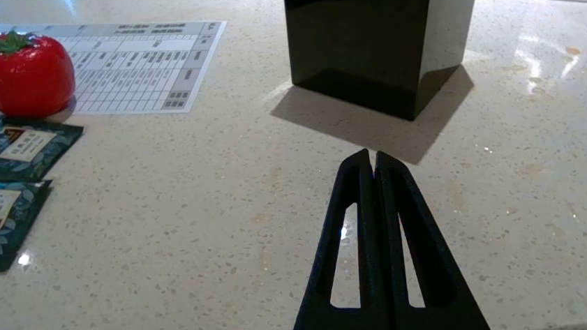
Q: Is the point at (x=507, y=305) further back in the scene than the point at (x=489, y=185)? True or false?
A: False.
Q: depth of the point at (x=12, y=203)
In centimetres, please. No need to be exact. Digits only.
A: 35
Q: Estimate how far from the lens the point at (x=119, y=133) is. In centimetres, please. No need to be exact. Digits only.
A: 43
